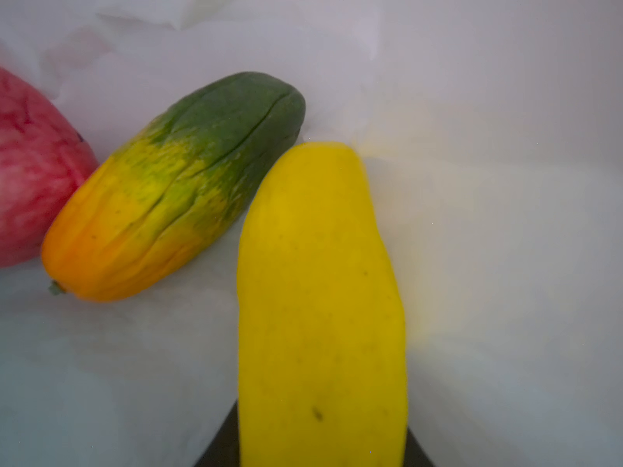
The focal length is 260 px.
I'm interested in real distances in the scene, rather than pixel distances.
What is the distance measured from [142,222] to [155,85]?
124 millimetres

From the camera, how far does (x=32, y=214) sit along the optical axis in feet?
0.312

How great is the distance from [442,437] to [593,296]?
0.301 ft

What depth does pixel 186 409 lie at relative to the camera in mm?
103

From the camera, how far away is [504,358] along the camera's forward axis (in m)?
0.109

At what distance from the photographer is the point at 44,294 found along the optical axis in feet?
0.382

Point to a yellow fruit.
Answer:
(321, 283)

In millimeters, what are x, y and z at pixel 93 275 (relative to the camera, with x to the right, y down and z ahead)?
(-77, 14, 94)

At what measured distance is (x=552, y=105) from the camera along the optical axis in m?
0.165

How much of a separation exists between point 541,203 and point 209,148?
0.532 feet

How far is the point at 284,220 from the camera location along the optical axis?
7.8 cm

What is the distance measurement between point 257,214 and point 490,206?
0.120m

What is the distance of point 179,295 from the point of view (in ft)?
0.386

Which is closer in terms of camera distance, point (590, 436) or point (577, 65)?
point (590, 436)

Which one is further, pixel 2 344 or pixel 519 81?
pixel 519 81

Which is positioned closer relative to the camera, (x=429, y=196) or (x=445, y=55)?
(x=429, y=196)

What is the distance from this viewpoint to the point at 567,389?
10.5 centimetres

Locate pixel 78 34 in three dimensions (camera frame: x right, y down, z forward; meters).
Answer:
(-0.169, -0.135, 0.188)
